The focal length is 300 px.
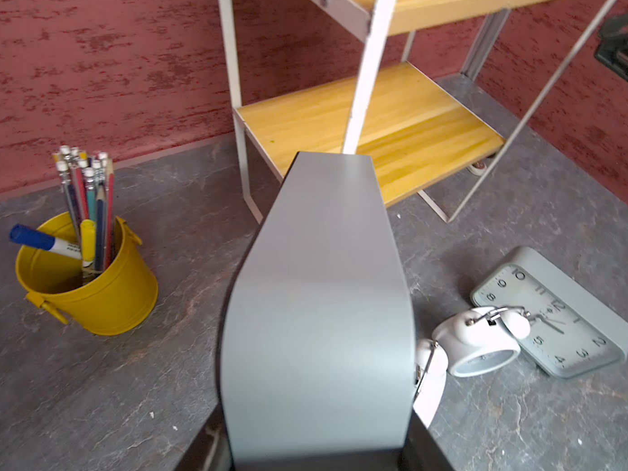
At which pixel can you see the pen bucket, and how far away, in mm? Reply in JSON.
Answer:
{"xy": [92, 299], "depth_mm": 299}

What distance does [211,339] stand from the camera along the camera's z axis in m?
0.378

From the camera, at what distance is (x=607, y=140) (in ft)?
2.152

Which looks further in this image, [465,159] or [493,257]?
[493,257]

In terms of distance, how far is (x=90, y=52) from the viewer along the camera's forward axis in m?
0.404

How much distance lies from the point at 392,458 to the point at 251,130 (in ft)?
1.111

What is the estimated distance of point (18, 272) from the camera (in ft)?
0.907

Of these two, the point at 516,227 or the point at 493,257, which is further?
the point at 516,227

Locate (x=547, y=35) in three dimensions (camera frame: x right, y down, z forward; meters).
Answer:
(0.530, -0.424, 0.684)

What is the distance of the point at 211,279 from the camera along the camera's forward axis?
0.421 meters

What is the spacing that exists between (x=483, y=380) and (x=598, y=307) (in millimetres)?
151

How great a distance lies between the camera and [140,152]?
54.9 centimetres

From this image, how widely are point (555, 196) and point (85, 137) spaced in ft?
2.778

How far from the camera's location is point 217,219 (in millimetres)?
473

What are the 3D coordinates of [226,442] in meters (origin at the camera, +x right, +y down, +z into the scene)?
(-0.021, 0.047, 0.074)

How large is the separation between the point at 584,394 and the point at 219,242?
52.7 centimetres

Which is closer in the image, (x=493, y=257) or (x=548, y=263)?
(x=548, y=263)

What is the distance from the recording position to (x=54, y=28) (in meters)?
0.368
